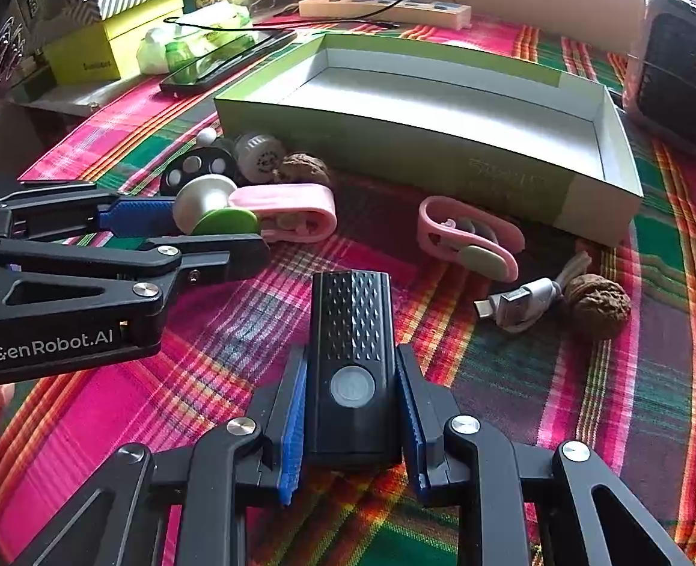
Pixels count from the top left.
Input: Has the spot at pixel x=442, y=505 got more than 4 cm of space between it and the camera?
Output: Yes
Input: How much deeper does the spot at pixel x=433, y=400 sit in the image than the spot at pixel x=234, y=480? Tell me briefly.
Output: by 2.7 cm
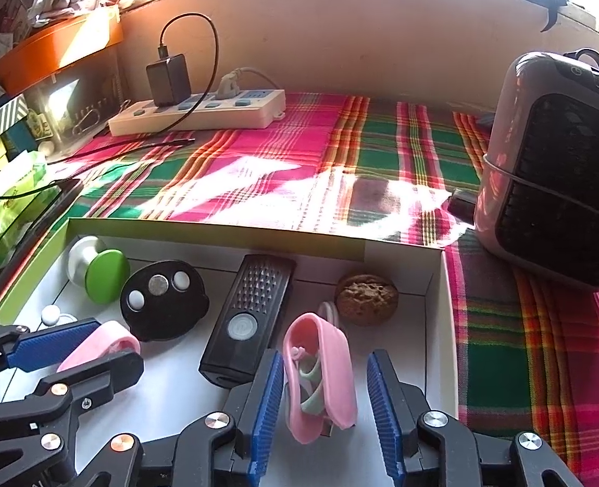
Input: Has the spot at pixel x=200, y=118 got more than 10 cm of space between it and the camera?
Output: Yes
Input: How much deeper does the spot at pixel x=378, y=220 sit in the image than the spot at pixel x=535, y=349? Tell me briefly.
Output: by 8.1 cm
